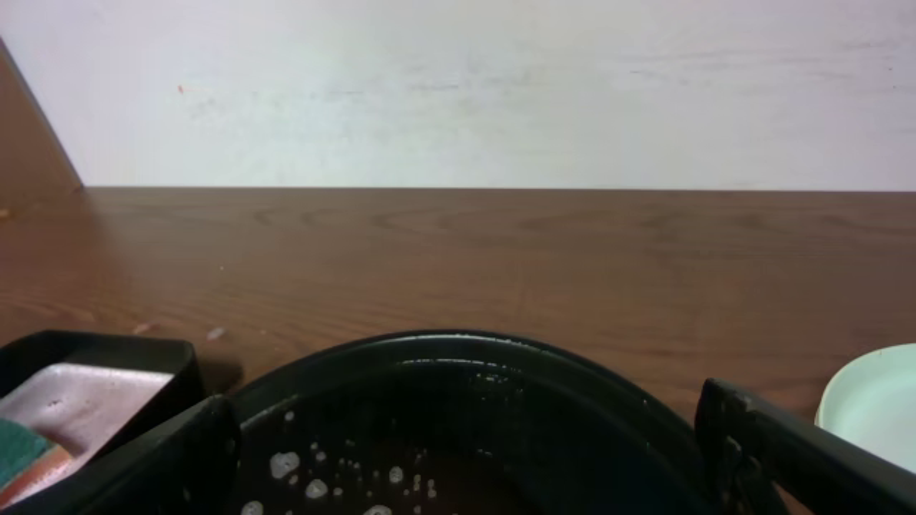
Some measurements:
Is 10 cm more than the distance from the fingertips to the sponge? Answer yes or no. no
